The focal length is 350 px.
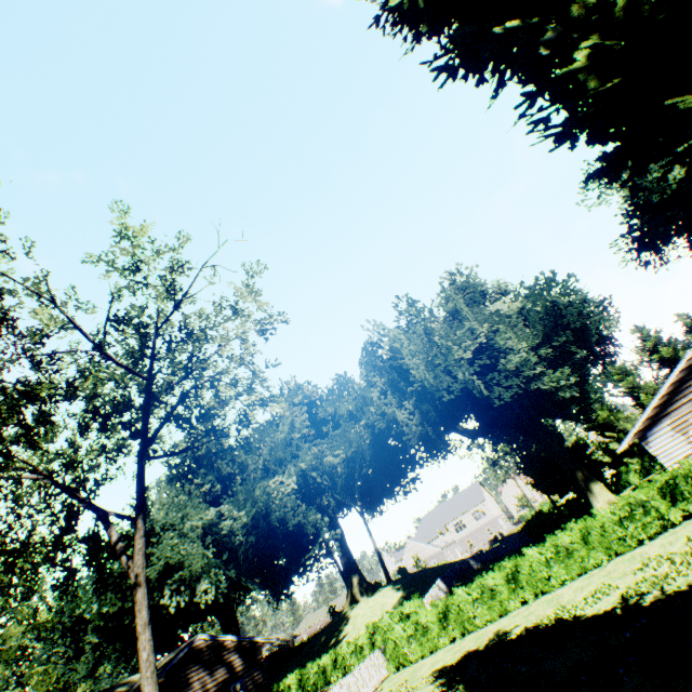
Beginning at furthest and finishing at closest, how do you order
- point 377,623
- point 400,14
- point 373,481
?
point 373,481 > point 377,623 > point 400,14

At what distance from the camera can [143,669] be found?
1282cm

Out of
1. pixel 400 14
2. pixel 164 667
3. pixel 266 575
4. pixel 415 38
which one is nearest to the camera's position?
pixel 400 14

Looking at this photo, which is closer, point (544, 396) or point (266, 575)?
point (544, 396)

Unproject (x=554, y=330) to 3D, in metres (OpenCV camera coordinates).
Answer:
(17.08, -1.29, 28.39)

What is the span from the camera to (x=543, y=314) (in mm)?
28688

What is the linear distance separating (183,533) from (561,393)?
3389cm

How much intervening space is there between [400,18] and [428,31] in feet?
6.71

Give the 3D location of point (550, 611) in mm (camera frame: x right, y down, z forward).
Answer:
(8503, 11016, 14359)

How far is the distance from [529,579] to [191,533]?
2831cm

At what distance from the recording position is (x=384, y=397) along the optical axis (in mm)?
33938

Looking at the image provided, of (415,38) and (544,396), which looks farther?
(544,396)

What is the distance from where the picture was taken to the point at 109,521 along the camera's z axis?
15844 millimetres

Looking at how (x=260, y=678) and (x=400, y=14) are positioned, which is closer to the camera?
(x=400, y=14)

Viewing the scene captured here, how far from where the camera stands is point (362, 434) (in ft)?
131

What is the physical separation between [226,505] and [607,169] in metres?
38.2

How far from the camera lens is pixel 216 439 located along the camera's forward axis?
20.5 meters

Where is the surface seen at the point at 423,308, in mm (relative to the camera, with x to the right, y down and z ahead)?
(8972, -4329, 40156)

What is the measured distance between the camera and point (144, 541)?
15.0m

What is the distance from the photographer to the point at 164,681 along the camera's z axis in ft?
63.8

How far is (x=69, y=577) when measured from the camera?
15.4 metres

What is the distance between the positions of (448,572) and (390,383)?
19.1 m

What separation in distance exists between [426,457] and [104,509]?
83.6 feet
